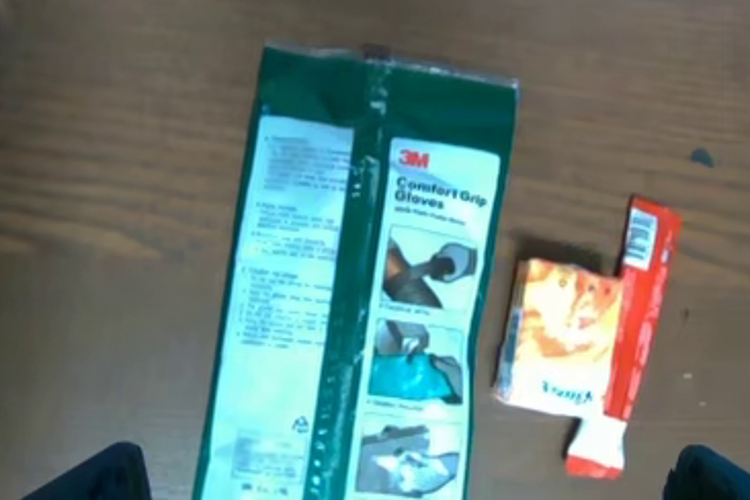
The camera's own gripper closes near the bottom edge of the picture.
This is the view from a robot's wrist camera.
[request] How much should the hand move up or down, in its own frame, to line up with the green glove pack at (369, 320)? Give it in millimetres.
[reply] 108 mm down
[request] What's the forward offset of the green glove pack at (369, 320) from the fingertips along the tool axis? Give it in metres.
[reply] Approx. 0.213 m
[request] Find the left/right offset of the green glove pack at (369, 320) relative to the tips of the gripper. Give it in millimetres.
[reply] 16 mm to the left
